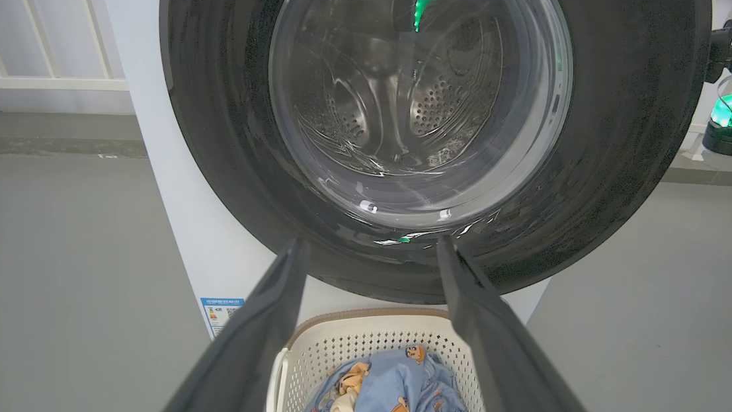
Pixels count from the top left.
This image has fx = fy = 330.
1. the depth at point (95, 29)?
963 millimeters.
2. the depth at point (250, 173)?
370 millimeters.
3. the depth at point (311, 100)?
378 millimeters.
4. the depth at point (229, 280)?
489 millimeters.
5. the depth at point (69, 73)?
1040 millimeters.
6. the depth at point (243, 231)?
439 millimeters.
